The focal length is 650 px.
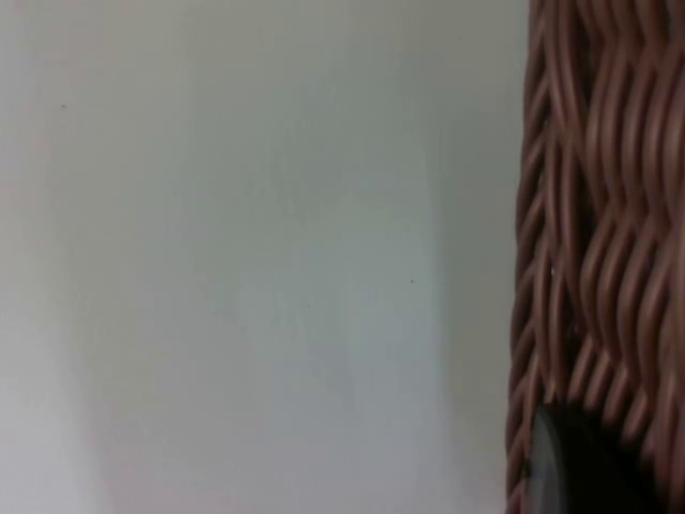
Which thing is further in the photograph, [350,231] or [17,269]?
[350,231]

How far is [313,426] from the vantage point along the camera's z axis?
24.4 centimetres

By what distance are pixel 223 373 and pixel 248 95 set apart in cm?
9.3

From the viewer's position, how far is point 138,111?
200 millimetres

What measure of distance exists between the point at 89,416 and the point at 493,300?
157mm

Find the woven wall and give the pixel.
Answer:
(599, 237)

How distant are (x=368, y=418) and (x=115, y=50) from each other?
155 millimetres

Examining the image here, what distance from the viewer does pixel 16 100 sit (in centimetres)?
18.6

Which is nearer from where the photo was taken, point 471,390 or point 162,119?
point 162,119

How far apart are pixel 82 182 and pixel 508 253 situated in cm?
16.1

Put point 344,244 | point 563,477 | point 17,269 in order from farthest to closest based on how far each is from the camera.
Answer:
point 344,244, point 17,269, point 563,477

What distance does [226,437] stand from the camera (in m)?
0.23

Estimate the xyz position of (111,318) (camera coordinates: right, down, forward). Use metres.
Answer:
(-0.073, 0.016, 0.207)

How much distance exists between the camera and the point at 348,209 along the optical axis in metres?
0.23

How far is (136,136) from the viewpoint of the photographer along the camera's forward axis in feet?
0.66

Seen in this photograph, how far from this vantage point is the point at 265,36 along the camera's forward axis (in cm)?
21.1

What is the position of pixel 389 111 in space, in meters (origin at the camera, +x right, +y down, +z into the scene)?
(0.015, -0.055, 0.232)

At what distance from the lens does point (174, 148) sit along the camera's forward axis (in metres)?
0.21
